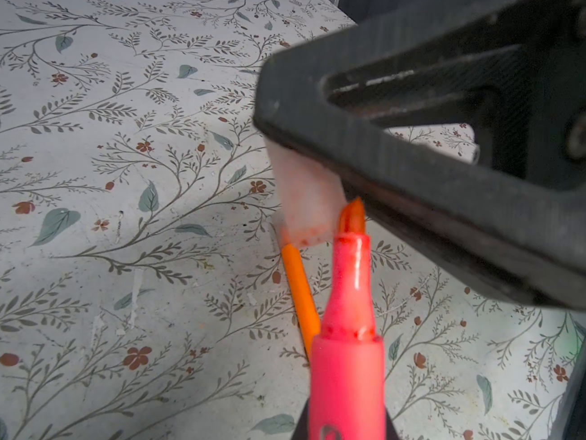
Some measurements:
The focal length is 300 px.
(1) Depth to the surface at x=96, y=276, please. (Unit: centimetres) Reply in plain English.
Solution: Roughly 22.9 centimetres from the viewpoint.
(2) Tell me if the surface at x=275, y=279 is farther away than the surface at x=160, y=353.
Solution: yes
(3) Length of the straight line joining the surface at x=47, y=54 and the surface at x=20, y=248? (Unit: centimetres) Reply in plain English.
Solution: About 22.3 centimetres apart.
(4) What's the z-distance of the surface at x=47, y=54 from the camera? (Unit: centimetres) Reply in plain English.
Solution: Looks like 36.0 centimetres.
(5) I'm checking: the surface at x=34, y=259 further than 11 centimetres from the camera?
Solution: yes
